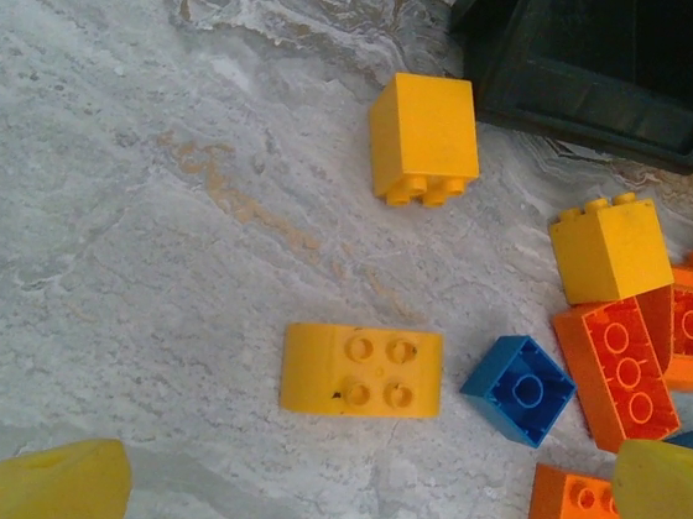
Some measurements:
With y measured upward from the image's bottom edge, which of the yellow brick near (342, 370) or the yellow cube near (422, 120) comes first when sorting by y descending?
The yellow cube
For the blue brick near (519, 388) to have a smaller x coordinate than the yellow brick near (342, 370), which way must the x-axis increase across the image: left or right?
Left
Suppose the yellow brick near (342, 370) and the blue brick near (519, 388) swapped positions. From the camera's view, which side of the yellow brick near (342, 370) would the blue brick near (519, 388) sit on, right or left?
Left
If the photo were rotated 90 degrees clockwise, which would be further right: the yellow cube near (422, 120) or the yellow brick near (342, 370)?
The yellow cube
